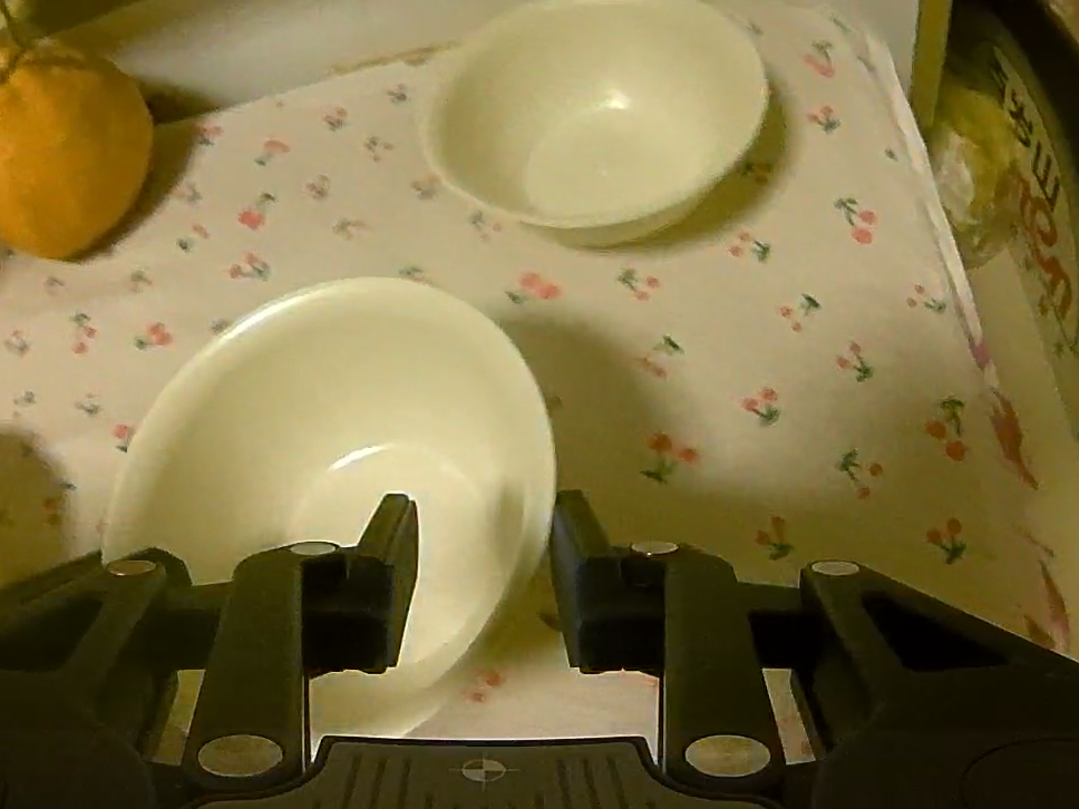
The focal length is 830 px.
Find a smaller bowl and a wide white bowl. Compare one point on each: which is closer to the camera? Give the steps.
Smaller bowl: pixel (596, 115), depth ≈ 30.7 cm
Wide white bowl: pixel (331, 425), depth ≈ 19.9 cm
Depths: 19.9 < 30.7
Answer: wide white bowl
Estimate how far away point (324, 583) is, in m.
0.097
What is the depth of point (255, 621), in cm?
7.8
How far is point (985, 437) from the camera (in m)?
0.201
